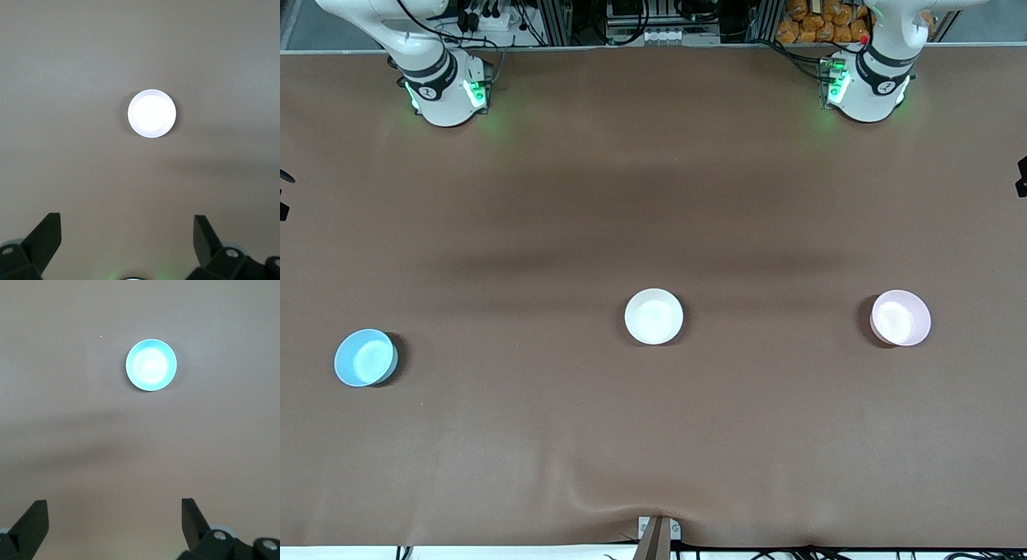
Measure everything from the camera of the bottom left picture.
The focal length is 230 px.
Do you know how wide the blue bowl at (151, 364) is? 12.4 cm
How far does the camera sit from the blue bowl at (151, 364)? 57.3 cm
